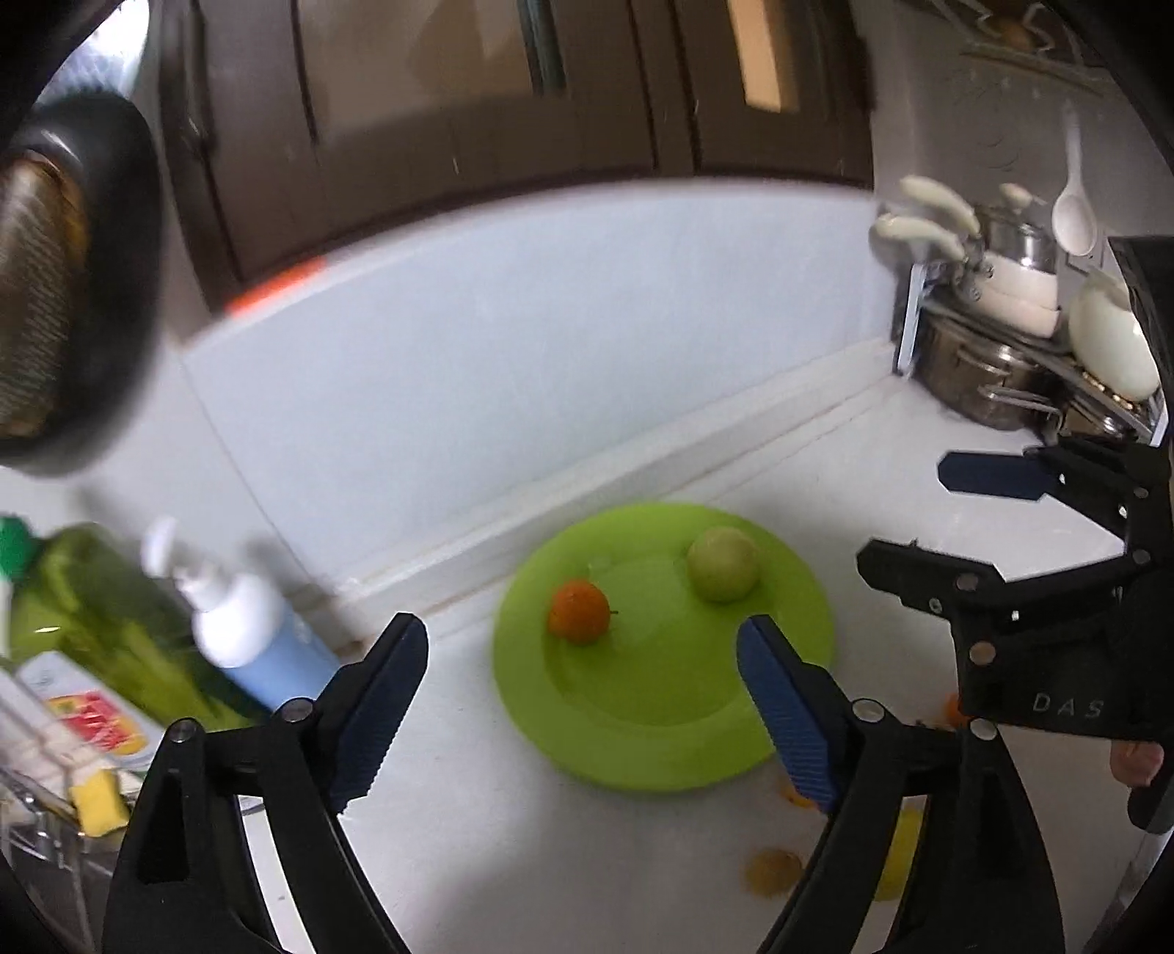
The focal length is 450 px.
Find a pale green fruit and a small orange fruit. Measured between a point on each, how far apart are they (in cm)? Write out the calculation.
Pale green fruit: at (723, 558), depth ≈ 27.1 cm
Small orange fruit: at (580, 614), depth ≈ 26.2 cm
Offset across the image ≈ 9.5 cm
Depth offset = 27.1 - 26.2 = 0.9 cm
Total distance = sqrt(offset across the image^2 + depth offset^2) = sqrt(9.5^2 + 0.9^2) = 9.5 cm
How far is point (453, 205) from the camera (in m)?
0.252
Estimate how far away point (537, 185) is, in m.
0.270
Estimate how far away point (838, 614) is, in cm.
26.9
